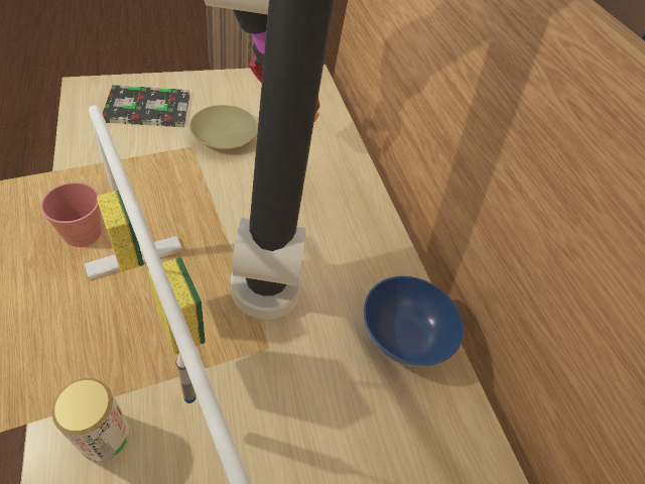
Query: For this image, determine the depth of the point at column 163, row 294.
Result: That's 15.9 in.
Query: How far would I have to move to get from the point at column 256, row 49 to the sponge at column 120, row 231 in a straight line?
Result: Somewhere around 15.5 in.
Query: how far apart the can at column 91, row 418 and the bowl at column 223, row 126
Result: Roughly 27.3 in in a straight line.
